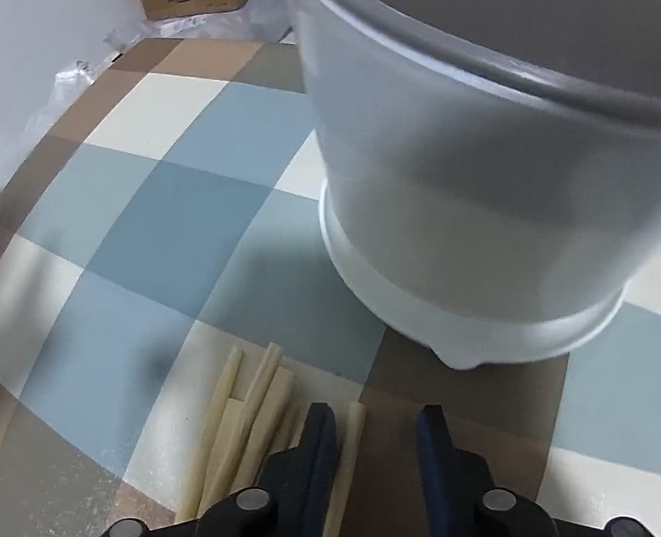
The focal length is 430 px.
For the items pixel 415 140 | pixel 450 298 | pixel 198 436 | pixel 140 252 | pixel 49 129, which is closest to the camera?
pixel 415 140

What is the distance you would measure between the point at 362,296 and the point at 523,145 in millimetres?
84

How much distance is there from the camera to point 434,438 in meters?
0.096

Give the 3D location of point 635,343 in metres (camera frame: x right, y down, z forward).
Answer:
(0.111, 0.026, 0.125)

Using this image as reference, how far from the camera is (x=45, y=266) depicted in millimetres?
166

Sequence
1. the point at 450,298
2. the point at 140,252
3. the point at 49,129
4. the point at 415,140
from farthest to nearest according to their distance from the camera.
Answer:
the point at 49,129 → the point at 140,252 → the point at 450,298 → the point at 415,140

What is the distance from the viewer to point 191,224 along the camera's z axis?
168 mm

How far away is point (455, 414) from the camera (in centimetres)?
12.2

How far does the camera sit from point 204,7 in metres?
0.844

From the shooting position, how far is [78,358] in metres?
0.143

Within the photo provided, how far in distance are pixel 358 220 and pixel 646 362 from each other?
0.117 meters

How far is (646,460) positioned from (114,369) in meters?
0.192

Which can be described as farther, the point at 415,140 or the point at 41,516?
the point at 41,516

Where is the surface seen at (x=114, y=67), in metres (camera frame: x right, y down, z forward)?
(-0.152, -0.141, 0.244)

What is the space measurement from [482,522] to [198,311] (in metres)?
0.117

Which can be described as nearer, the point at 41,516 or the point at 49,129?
the point at 41,516

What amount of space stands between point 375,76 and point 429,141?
1.3cm

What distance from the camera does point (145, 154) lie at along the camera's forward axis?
19.3cm

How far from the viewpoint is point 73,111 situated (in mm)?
224

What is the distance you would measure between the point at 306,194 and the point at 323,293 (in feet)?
0.151

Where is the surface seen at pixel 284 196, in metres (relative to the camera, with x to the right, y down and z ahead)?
(-0.019, -0.030, 0.171)

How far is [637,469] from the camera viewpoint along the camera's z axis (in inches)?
4.03

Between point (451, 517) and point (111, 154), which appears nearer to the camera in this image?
point (451, 517)
